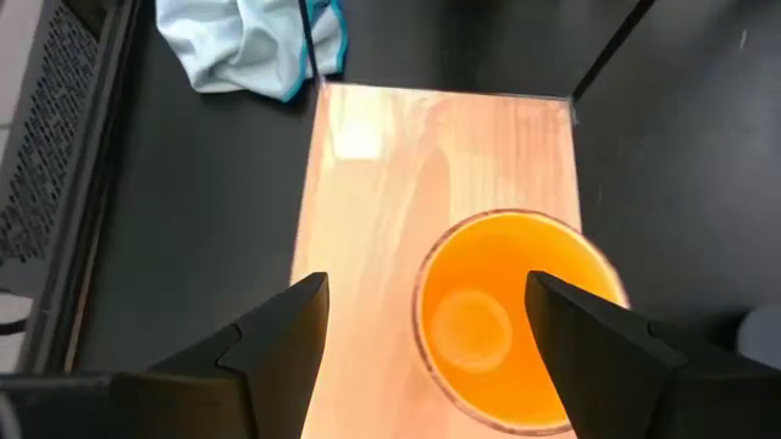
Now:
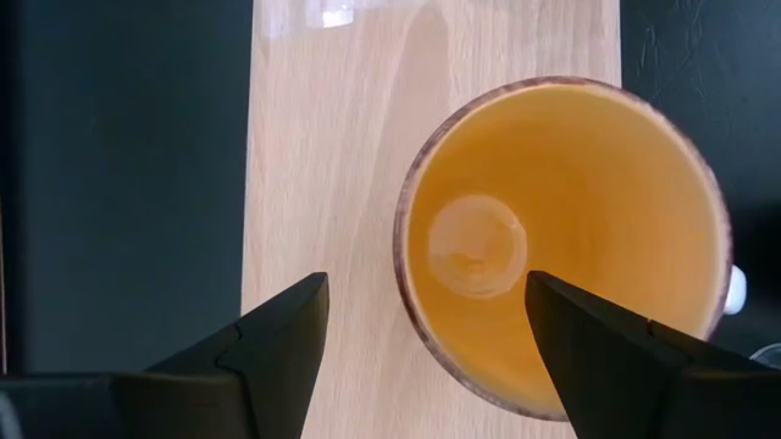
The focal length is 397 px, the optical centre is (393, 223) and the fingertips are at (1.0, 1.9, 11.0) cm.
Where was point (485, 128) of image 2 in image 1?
[472, 239]
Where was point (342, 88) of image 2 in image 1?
[371, 204]
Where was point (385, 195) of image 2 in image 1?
[400, 285]
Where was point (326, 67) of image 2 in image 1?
[360, 189]
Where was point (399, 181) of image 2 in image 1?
[414, 270]
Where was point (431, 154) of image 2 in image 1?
[437, 251]
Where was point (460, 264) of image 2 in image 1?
[460, 344]
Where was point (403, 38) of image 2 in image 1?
[417, 171]
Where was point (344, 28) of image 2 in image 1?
[375, 162]
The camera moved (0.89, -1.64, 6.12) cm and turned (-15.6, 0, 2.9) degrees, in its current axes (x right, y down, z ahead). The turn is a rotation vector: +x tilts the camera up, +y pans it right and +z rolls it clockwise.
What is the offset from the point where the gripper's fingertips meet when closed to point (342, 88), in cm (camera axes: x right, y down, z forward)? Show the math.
In image 1: (371, 204)
Lens distortion: small
Corrected for the turn = (371, 204) rotated by (15.6, 0, -2.9) degrees = (366, 93)
Parallax in x = 366 - 342 = 24 px
Pixels from centre = 366 - 393 = -27 px
Depth = (focal length * move right - pixels from centre * move ahead) / parallax = (397 * 0.89 - (-27) * 6.12) / 24 = (353.33 - (-165.24)) / 24 = 518.57 / 24 = 21.6 cm
Right of the camera = (x - centre x) * depth / focal length = (342 - 393) * 21.6 / 397 = -2.8 cm
Down from the camera = (y - centre y) * depth / focal length = (88 - 223) * 21.6 / 397 = -7.3 cm
From the fingertips = (right, down, depth) - fingertips = (-2.8, -7.3, 21.6) - (1.0, 1.9, 11.0) = (-3.8, -9.2, 10.6) cm
Would closing now pinch that exact spot? no
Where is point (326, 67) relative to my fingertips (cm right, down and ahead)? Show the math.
In image 1: (360, 189)
Lens distortion: small
Corrected for the turn = (360, 189) rotated by (15.6, 0, -2.9) degrees = (353, 77)
Parallax in x = 353 - 326 = 27 px
Pixels from centre = 353 - 393 = -40 px
Depth = (focal length * move right - pixels from centre * move ahead) / parallax = (397 * 0.89 - (-40) * 6.12) / 27 = (353.33 - (-244.8)) / 27 = 598.13 / 27 = 22.2 cm
Right of the camera = (x - centre x) * depth / focal length = (326 - 393) * 22.2 / 397 = -3.7 cm
Down from the camera = (y - centre y) * depth / focal length = (67 - 223) * 22.2 / 397 = -8.7 cm
From the fingertips = (right, down, depth) - fingertips = (-3.7, -8.7, 22.2) - (1.0, 1.9, 11.0) = (-4.7, -10.6, 11.2) cm
Would closing now pinch that exact spot? no
